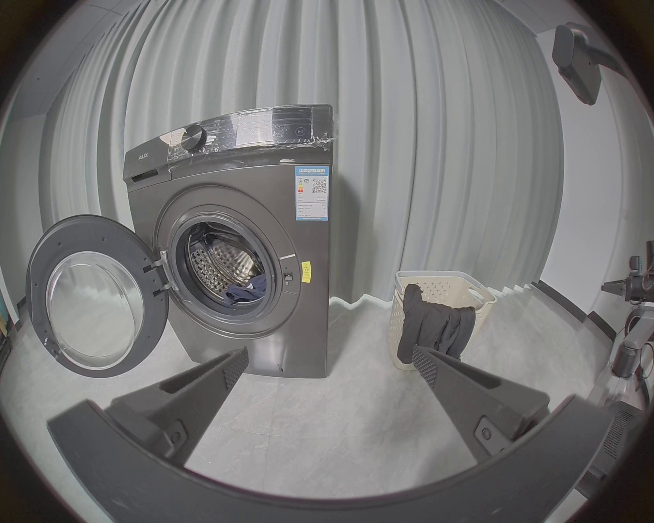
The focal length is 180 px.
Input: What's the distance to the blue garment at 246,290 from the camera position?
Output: 58.3 cm
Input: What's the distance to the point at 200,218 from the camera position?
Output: 36.4 cm
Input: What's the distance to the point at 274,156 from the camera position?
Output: 31.2 cm
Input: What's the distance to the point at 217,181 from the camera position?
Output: 32.9 cm
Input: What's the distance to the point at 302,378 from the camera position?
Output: 60.5 cm
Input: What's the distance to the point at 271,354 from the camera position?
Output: 54.4 cm
